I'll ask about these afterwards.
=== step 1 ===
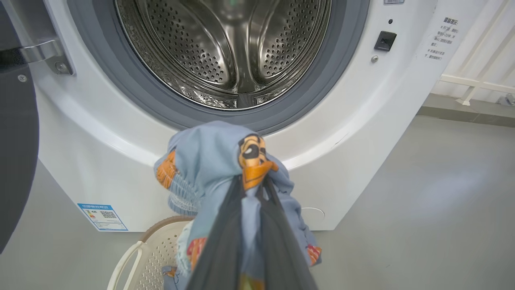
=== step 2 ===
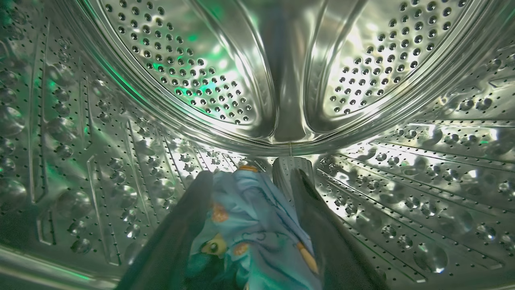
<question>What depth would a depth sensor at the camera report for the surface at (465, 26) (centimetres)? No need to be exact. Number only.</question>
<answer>19</answer>
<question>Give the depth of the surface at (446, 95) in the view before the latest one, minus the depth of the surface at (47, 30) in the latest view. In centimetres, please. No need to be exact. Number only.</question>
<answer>110</answer>
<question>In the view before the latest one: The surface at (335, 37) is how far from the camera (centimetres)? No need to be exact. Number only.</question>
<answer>23</answer>
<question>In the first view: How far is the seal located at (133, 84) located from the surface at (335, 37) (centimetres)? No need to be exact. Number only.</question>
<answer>26</answer>
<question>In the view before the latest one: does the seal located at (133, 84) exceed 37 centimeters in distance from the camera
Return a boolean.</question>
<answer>false</answer>
